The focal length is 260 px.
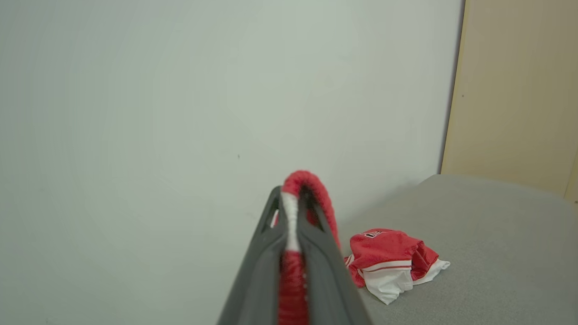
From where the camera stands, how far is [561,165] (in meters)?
1.164

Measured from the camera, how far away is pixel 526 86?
4.027ft

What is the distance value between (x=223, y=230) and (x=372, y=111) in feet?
2.341

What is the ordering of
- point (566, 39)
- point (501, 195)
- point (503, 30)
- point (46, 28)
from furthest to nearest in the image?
1. point (503, 30)
2. point (566, 39)
3. point (501, 195)
4. point (46, 28)

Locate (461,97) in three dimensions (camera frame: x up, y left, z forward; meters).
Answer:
(0.368, -0.976, 1.465)

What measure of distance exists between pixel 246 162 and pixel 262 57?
26.1 centimetres

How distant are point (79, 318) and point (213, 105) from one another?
1.617ft

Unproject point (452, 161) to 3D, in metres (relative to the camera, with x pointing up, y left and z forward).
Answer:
(0.003, -0.986, 1.548)

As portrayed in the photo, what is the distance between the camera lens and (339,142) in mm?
896

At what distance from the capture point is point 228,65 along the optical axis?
0.577 m

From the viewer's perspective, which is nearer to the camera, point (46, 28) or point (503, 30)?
point (46, 28)

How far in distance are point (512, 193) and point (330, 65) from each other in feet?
2.769

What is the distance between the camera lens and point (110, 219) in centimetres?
46.2

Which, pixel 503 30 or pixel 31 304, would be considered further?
pixel 503 30

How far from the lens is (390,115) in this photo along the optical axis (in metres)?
1.099

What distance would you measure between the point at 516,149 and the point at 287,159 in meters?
1.297

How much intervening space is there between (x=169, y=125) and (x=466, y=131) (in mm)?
1580

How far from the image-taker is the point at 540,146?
1221 millimetres

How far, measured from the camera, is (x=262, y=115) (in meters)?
0.662

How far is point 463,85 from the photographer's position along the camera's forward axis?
4.731 ft

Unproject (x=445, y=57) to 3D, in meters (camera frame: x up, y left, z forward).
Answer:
(0.573, -0.849, 1.408)

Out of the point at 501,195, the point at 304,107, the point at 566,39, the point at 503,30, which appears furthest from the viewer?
the point at 503,30

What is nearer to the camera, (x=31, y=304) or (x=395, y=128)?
(x=31, y=304)
